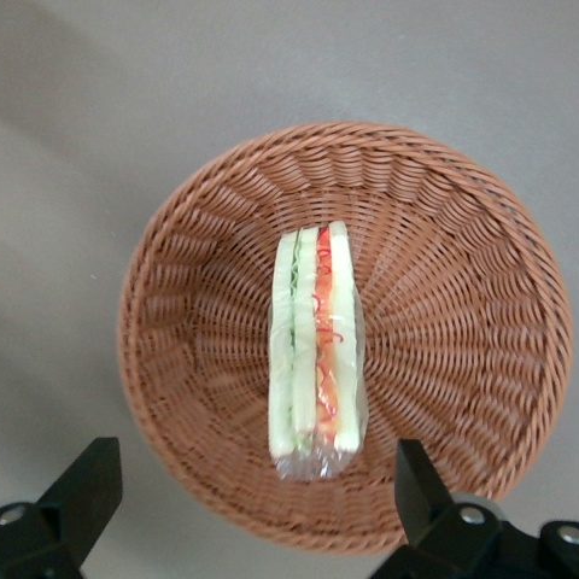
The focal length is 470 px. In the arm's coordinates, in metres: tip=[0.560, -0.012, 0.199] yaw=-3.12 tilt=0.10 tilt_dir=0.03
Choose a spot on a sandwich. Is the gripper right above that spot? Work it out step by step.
Sandwich: pixel (317, 350)
Going straight down, the gripper lands at: (290, 361)
Gap right in the image ≈ 0.015 m
Gap up in the image ≈ 0.006 m
Image right, in the arm's axes = (cos(yaw), sin(yaw)) = (cos(-3.12), sin(-3.12)) = (-1.000, -0.022)
Image up, in the arm's axes = (-sin(yaw), cos(yaw)) = (0.022, -1.000)
Move = gap right × image right + gap up × image up = 0.015 × (-1.000, -0.022) + 0.006 × (0.022, -1.000) = (-0.015, -0.006) m
Target = tip + move = (0.560, -0.012) + (-0.015, -0.006) = (0.545, -0.018) m
Distance to move = √((-0.015)² + (-0.006)²) = 0.016 m
Lined up (within 0.02 m)? 0.016 < 0.02, so yes
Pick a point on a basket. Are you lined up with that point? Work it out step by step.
Basket: pixel (486, 302)
Going straight down, the gripper lands at: (290, 361)
Gap right in the image ≈ 0.130 m
Gap up in the image ≈ 0.018 m
Image right, in the arm's axes = (cos(yaw), sin(yaw)) = (cos(-3.12), sin(-3.12)) = (-1.000, -0.022)
Image up, in the arm's axes = (-sin(yaw), cos(yaw)) = (0.022, -1.000)
Move = gap right × image right + gap up × image up = 0.130 × (-1.000, -0.022) + 0.018 × (0.022, -1.000) = (-0.130, -0.021) m
Target = tip + move = (0.560, -0.012) + (-0.130, -0.021) = (0.430, -0.033) m
Distance to move = √((-0.130)² + (-0.021)²) = 0.132 m
Lined up (within 0.02 m)? 0.132 ≥ 0.02, so no
